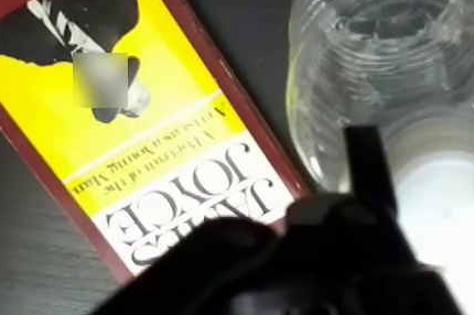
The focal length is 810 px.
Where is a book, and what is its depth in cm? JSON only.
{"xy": [75, 46], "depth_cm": 36.3}
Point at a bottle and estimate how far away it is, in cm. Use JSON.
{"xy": [412, 66], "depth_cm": 18.8}
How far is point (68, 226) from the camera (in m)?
0.409
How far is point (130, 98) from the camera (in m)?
0.372
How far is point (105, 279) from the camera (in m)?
0.421
